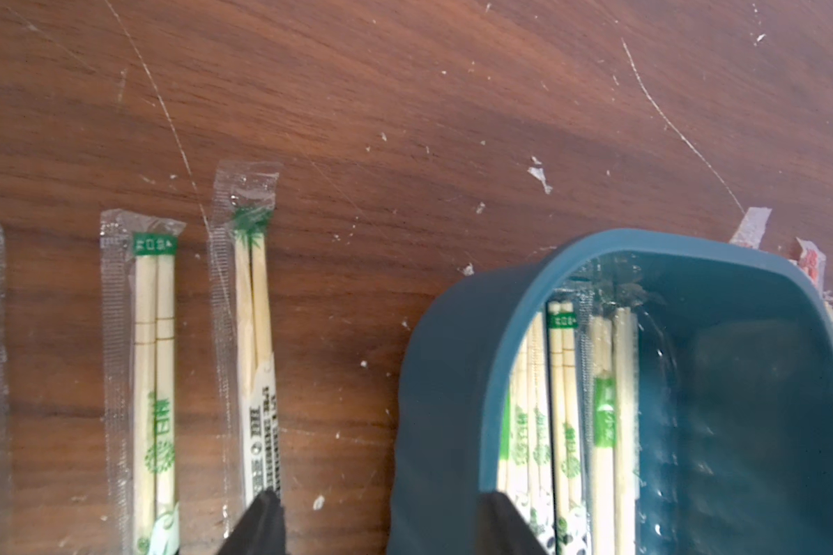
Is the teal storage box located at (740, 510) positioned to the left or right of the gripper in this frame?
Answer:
Right for the teal storage box located at (740, 510).
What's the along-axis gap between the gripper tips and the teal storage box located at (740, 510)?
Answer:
0.064 metres.
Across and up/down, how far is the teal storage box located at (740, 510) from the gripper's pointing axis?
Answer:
Shift 0.153 metres to the right and 0.098 metres down.
